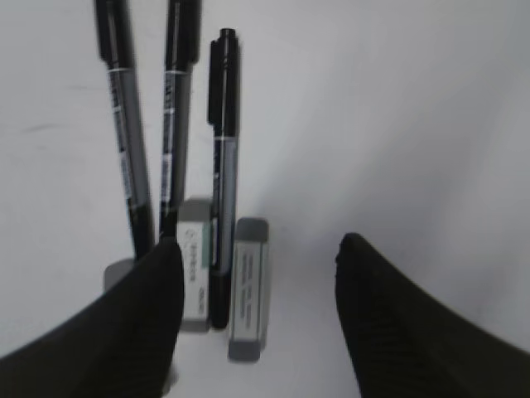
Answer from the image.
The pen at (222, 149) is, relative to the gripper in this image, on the left.
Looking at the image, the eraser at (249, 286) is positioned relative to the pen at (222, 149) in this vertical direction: down.
